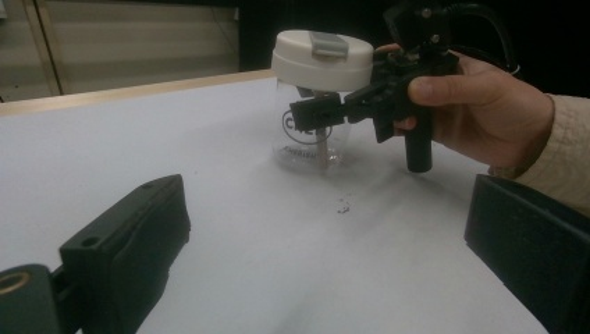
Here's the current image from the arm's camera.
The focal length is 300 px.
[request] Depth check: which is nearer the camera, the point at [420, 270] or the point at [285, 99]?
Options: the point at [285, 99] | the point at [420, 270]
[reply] the point at [420, 270]
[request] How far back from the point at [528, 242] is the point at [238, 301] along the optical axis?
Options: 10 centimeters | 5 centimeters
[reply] 10 centimeters
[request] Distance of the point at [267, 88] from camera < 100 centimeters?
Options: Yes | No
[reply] Yes
